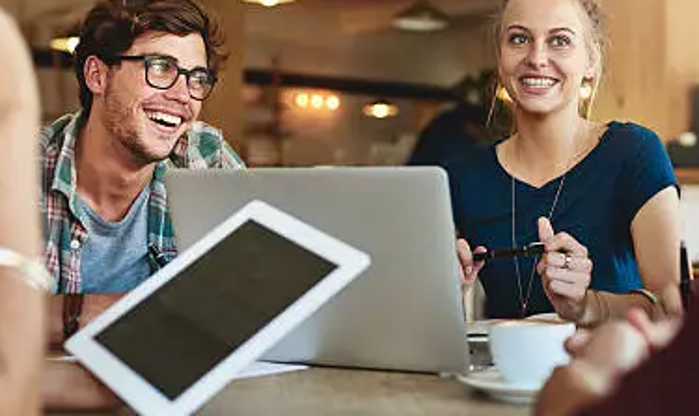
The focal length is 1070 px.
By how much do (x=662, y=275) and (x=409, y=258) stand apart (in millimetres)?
968

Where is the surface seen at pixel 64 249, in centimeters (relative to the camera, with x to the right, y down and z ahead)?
(-58, 8, 221)

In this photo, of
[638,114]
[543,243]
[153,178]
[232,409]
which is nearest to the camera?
[232,409]

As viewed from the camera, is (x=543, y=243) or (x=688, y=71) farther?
(x=688, y=71)

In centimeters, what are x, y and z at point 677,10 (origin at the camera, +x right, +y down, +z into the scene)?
(156, -94, 503)

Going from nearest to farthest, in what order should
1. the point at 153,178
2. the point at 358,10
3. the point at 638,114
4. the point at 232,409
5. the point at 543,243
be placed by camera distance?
the point at 232,409
the point at 543,243
the point at 153,178
the point at 638,114
the point at 358,10

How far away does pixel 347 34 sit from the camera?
1344 centimetres

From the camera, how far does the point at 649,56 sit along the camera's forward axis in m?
5.05

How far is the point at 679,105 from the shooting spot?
16.6 ft

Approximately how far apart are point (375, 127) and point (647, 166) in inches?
472

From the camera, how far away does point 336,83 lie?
13.4 meters

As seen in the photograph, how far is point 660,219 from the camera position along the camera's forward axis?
232 cm

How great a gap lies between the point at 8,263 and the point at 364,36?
1279cm

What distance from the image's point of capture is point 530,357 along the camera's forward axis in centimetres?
134

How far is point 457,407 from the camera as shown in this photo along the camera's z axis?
1.34 meters

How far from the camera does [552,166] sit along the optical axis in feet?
8.32

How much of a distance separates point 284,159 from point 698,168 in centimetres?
793

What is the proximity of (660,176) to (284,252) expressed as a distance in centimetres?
131

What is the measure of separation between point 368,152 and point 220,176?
485 inches

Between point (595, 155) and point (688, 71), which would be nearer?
point (595, 155)

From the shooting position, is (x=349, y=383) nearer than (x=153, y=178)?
Yes

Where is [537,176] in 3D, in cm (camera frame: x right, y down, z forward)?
(45, -8, 254)

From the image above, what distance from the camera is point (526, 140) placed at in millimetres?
2595
